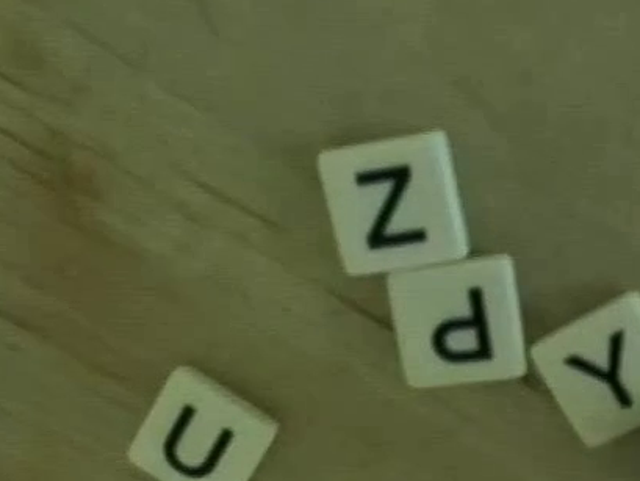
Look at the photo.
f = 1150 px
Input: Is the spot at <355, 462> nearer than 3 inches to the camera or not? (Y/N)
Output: N
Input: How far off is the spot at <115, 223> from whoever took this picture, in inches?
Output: That's 7.2 inches.
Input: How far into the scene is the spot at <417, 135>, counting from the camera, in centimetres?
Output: Roughly 16.4 centimetres from the viewpoint.
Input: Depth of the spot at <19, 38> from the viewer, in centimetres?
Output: That's 18.0 centimetres.
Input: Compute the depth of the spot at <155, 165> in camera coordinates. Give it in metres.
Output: It's roughly 0.179 metres from the lens.
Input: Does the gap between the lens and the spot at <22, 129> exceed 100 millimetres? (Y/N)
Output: Y
